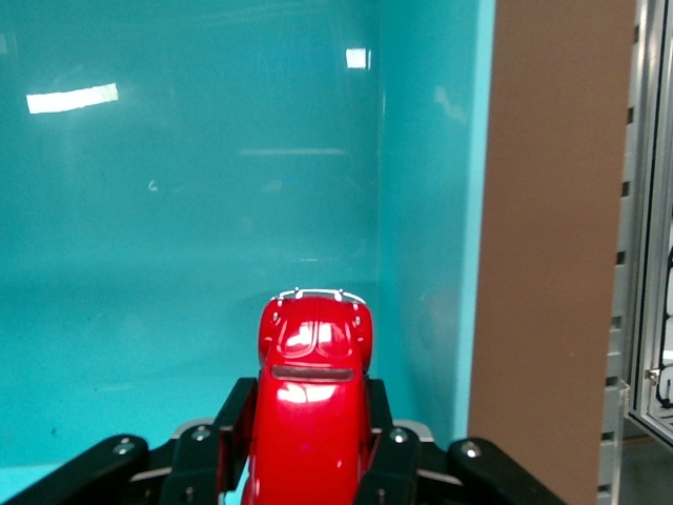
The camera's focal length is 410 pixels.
Between the red beetle toy at pixel column 312, row 404 and the surface at column 186, row 303, the more distant from the lens is the surface at column 186, row 303.
In camera coordinates, the surface at column 339, row 401 has a depth of 13 cm.
Measured from the camera, the farther of the surface at column 598, row 227 and the surface at column 25, row 100 is the surface at column 598, row 227.
Seen from the camera, the surface at column 28, row 100 lies at a depth of 19 cm.
Measured from the camera, the surface at column 558, row 16 is 20 cm away.
In camera coordinates, the surface at column 194, row 321 has a depth of 22 cm.
distance from the red beetle toy at pixel column 312, row 404 to the surface at column 25, row 100 is roughly 19 cm
